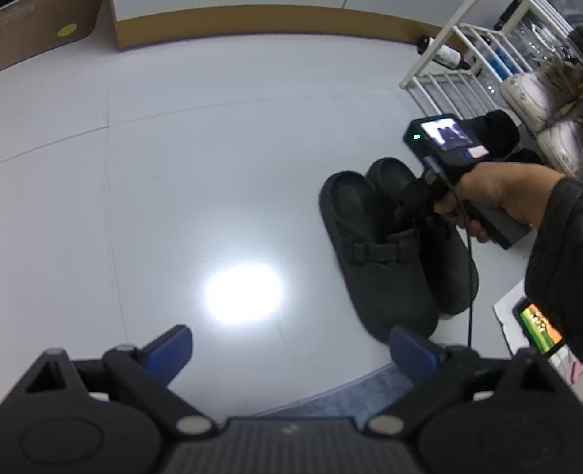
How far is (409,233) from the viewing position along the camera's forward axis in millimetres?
448

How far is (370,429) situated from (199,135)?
0.558 metres

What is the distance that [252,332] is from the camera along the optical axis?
46.1 centimetres

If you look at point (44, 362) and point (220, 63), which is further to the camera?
point (220, 63)

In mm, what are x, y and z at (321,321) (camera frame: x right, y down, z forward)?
(46, 128, 488)

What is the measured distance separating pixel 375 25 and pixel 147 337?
83.8 cm

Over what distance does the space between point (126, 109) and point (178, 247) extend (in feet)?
0.971

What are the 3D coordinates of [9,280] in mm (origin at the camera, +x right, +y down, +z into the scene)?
(-475, 67, 394)

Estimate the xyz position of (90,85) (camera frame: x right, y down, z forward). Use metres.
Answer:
(-0.412, -0.318, 0.528)

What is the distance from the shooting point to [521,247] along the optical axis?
629mm

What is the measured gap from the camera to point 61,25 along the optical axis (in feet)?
1.854

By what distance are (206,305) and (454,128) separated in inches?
16.12

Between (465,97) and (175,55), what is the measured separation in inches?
28.35

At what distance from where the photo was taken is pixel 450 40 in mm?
723

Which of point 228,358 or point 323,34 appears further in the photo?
point 323,34

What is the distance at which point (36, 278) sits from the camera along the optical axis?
0.408 meters

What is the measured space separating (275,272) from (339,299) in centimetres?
10.9

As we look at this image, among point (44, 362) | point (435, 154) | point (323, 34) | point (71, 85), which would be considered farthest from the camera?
point (323, 34)

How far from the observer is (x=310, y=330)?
48.0 centimetres

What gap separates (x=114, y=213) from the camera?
469mm

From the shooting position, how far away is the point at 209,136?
542 mm

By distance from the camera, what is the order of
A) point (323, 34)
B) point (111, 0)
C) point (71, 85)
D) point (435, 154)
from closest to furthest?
point (435, 154)
point (111, 0)
point (71, 85)
point (323, 34)
